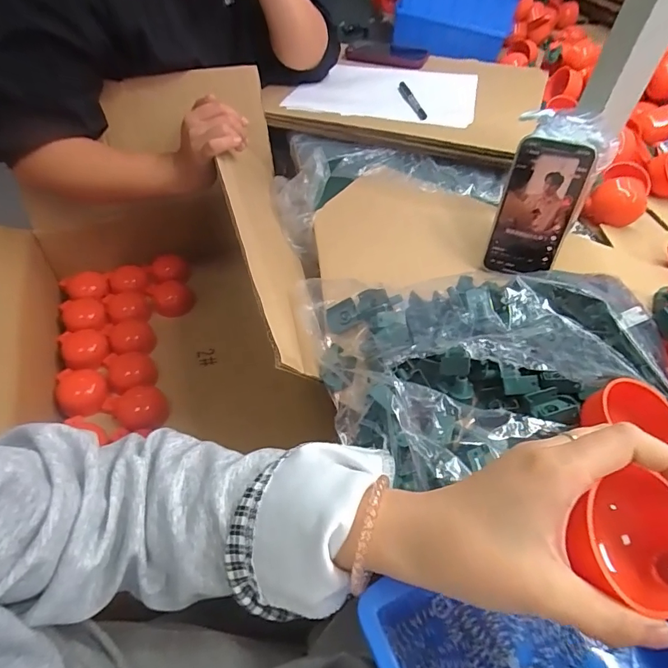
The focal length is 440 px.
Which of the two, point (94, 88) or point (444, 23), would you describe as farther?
point (444, 23)

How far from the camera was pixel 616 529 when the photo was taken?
228mm

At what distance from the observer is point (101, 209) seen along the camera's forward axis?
670 mm

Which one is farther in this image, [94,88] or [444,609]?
[94,88]

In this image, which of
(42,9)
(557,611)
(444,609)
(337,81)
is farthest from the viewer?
(337,81)

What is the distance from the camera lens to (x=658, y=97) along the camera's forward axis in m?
0.71

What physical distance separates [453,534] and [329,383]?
7.93 inches

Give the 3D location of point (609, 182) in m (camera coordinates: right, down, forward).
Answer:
(0.359, -0.198, 0.576)

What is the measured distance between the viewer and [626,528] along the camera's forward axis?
0.23 m

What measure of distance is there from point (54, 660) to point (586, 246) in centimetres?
65.2

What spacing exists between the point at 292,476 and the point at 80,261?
0.65 metres

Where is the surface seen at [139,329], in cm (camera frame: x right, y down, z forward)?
(-29.2, -0.7, 65.9)

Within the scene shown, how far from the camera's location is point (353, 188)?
2.029 ft

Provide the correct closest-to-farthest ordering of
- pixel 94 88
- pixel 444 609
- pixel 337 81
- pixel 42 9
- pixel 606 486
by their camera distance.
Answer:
pixel 606 486, pixel 444 609, pixel 42 9, pixel 94 88, pixel 337 81

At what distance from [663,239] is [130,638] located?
762 mm

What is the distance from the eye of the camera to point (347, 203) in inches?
24.34

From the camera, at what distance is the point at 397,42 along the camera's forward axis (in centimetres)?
96.1

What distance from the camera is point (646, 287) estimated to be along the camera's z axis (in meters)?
0.52

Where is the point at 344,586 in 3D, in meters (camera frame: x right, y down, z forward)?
(0.006, 0.136, 0.246)

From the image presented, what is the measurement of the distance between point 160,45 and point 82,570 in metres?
0.68

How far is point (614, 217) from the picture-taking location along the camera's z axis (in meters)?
0.59

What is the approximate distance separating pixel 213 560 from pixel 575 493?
20.4 centimetres

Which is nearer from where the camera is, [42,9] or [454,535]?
[454,535]
